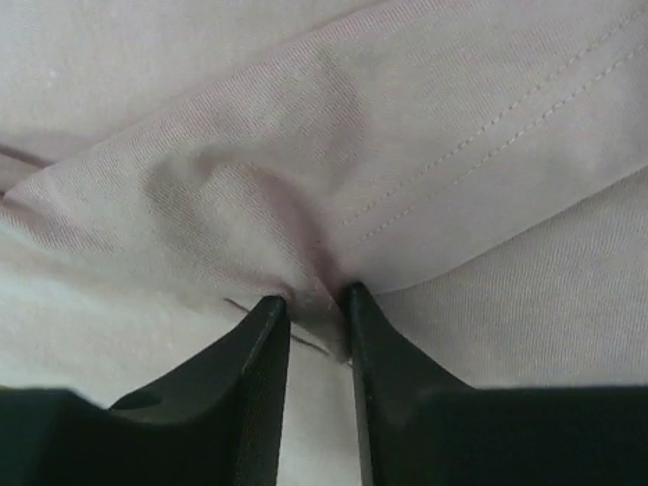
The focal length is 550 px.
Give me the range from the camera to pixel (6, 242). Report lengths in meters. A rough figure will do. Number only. 0.17
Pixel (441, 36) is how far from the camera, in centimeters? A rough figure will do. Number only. 11
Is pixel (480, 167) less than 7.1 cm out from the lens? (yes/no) no
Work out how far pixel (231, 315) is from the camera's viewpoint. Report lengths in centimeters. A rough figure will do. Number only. 16
